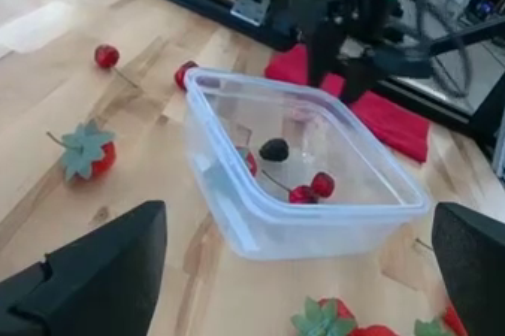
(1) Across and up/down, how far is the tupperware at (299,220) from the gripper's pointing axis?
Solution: Shift 0.6 inches right and 3.8 inches down.
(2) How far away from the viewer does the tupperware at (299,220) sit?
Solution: 11.9 inches, roughly.
